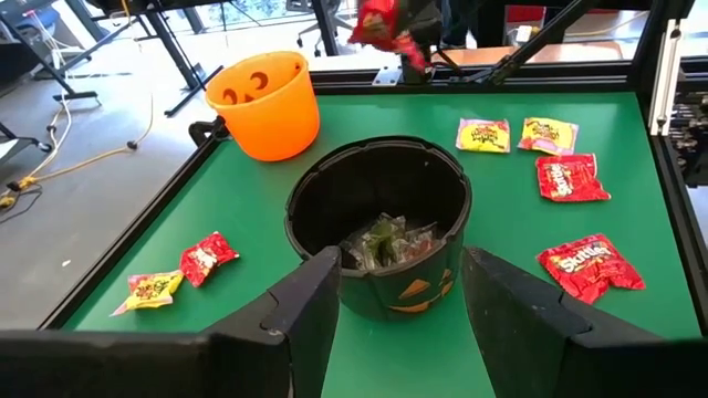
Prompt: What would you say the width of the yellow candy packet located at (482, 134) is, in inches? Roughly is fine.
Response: It measures about 3 in.

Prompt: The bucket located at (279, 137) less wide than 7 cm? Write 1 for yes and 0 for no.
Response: 0

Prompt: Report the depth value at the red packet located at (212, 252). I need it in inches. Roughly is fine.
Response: Its depth is about 20 in.

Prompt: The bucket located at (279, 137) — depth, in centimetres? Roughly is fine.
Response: Roughly 58 cm.

